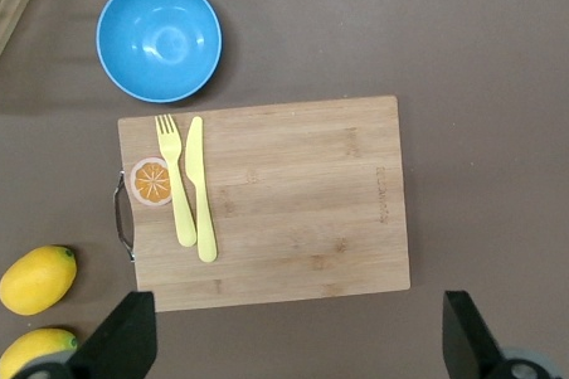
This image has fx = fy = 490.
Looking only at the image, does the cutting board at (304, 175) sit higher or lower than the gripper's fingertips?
In the image, the cutting board at (304, 175) appears higher than the gripper's fingertips.
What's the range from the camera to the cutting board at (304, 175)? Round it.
58cm, roughly.
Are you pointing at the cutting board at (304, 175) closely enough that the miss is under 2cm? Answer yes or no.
no
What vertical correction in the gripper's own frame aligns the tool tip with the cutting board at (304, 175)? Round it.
Go 4cm down.
